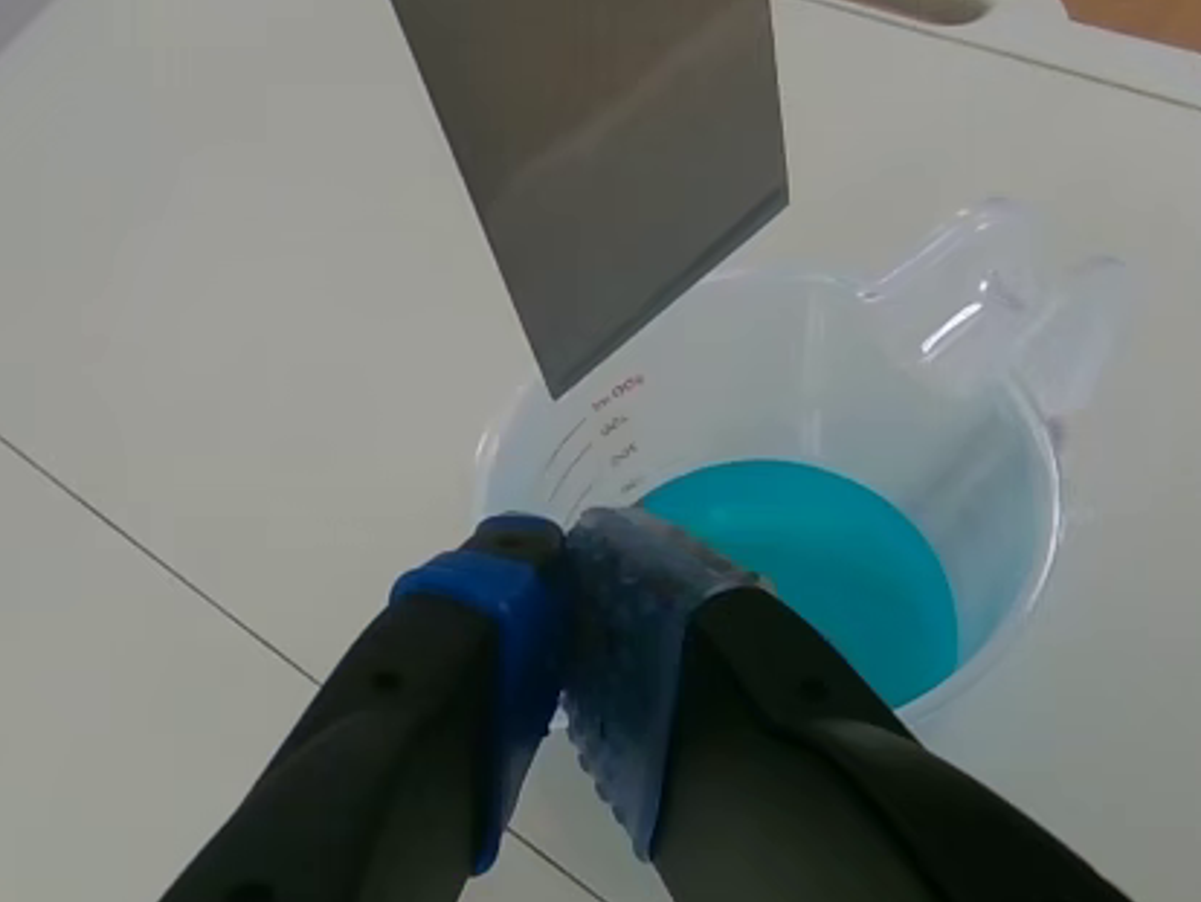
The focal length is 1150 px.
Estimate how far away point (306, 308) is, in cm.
35.3
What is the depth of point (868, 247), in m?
0.308
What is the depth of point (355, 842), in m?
0.075
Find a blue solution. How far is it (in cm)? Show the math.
Position in the image: (810, 575)
Edge pixels: (714, 464), (958, 657)
Size in the image = sqrt((958 - 714)**2 + (657 - 464)**2) = 311 px
Physical size ~ 6.6 cm
Depth = focal length * physical size / size in the image = 1150 * 6.6 / 311 = 24.4 cm
